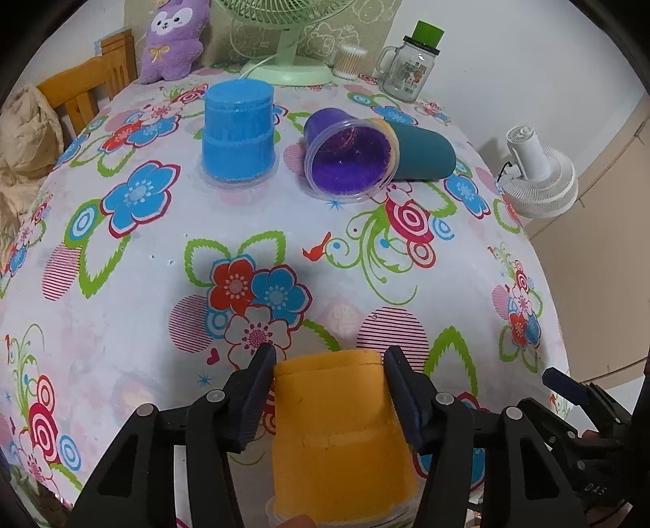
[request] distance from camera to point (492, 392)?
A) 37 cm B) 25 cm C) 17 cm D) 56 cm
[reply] C)
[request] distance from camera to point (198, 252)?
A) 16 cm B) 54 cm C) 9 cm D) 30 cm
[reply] A)
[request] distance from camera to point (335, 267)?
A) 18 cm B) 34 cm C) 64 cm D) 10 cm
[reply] A)
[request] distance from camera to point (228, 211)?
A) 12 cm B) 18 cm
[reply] B)
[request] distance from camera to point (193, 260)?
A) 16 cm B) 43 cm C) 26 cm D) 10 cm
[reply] A)
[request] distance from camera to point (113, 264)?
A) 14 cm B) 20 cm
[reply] A)
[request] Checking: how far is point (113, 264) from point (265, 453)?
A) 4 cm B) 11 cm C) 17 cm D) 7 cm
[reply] C)
